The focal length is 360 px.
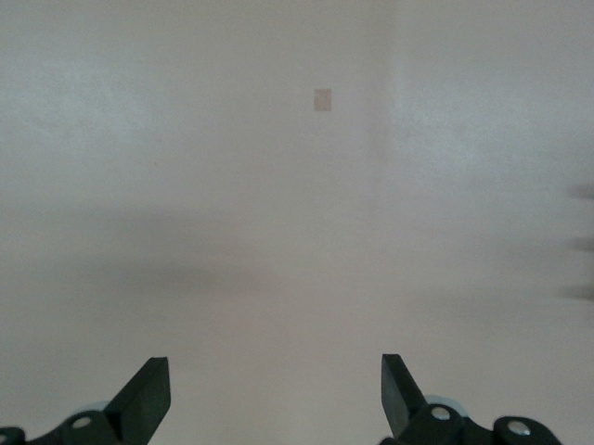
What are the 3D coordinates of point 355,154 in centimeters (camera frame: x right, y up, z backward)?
(7.8, 10.2, -50.9)

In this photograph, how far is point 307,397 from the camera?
0.57 meters

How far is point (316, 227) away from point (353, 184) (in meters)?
0.08

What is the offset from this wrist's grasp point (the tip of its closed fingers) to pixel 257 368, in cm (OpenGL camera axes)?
(-5.6, -15.9, -39.5)

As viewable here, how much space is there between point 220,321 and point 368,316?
22.6 centimetres

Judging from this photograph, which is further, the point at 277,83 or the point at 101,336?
the point at 101,336

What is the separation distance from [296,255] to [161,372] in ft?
1.28

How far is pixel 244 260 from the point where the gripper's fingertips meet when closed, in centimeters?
37.5

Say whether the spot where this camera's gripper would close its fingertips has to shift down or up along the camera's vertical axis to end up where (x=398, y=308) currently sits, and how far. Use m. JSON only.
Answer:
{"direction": "down", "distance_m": 0.062}

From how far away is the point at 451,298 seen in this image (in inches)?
21.36

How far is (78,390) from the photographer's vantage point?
0.56 meters

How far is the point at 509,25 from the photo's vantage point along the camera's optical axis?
483 millimetres

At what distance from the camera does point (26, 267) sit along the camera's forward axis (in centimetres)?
53.2

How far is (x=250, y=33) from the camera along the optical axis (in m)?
0.48

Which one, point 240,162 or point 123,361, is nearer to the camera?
point 240,162

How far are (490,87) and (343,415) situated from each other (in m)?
0.54

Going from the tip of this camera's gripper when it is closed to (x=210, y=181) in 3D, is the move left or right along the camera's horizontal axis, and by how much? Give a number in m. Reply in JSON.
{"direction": "left", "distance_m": 0.118}

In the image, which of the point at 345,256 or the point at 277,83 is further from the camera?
the point at 345,256

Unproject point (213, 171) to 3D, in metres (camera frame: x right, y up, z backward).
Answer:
(-0.122, 0.079, -0.512)

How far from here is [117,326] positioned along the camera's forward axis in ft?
1.79

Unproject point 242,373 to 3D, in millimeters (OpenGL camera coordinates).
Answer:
(-89, -229, -560)

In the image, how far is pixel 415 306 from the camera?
0.54 m

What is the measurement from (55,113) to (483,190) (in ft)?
2.02

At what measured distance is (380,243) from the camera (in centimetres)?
52.9

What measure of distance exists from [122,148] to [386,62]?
38.8 cm
